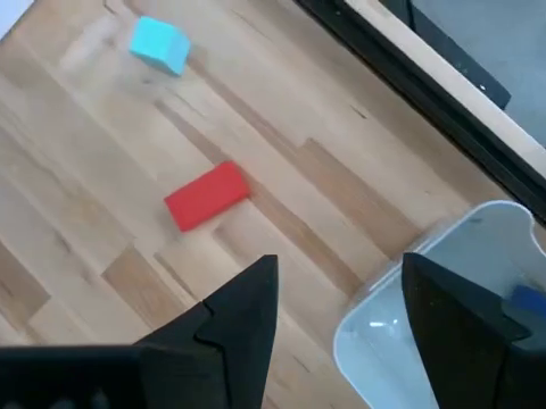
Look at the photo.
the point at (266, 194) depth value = 30.3 cm.
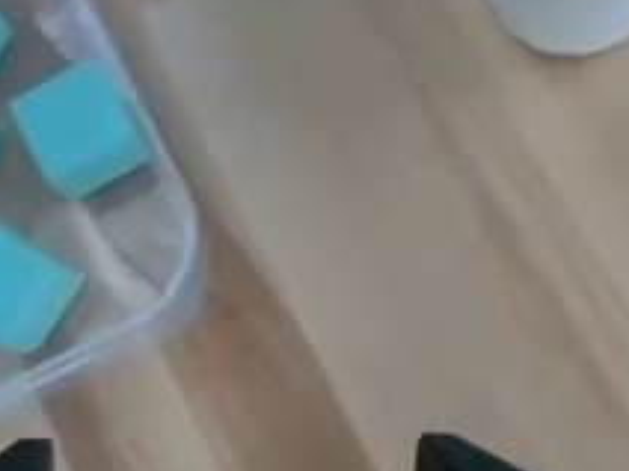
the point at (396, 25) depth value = 32.6 cm.
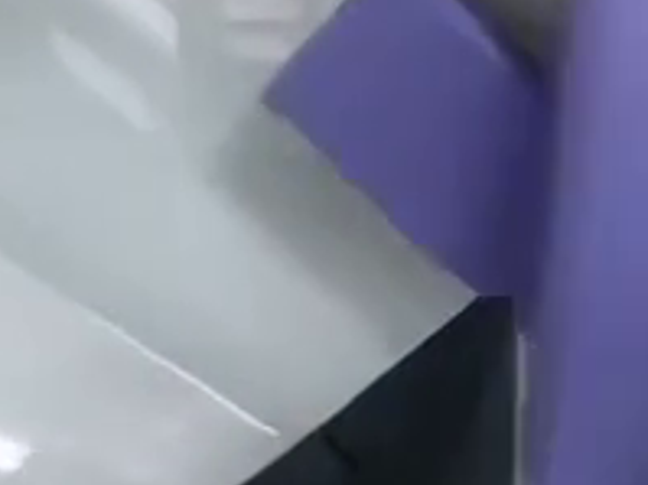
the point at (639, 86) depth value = 10.7 cm.
